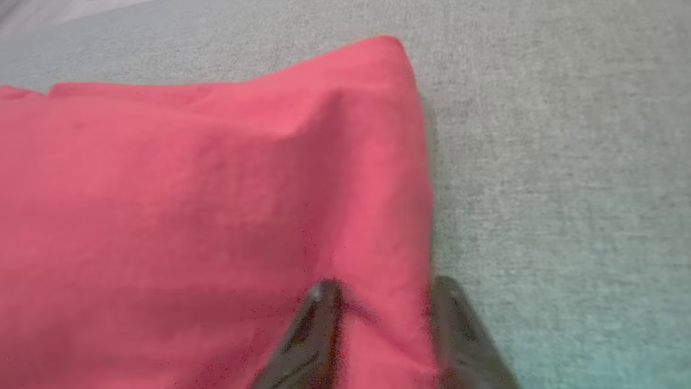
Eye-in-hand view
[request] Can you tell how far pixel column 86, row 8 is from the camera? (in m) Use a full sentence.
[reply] Looking through the camera, pixel column 86, row 8 is about 1.538 metres away.
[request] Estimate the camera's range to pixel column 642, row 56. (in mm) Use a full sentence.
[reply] The camera sees pixel column 642, row 56 at a depth of 126 millimetres.
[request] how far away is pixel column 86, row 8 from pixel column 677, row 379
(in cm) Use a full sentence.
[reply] The vector from pixel column 677, row 379 to pixel column 86, row 8 has a length of 184.2 centimetres.
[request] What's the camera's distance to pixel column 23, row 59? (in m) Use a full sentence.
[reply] The camera sees pixel column 23, row 59 at a depth of 0.291 metres.
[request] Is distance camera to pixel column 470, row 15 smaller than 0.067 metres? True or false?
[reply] false
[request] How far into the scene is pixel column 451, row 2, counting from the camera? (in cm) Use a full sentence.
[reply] Along the camera's viewing axis, pixel column 451, row 2 is 17.8 centimetres out.
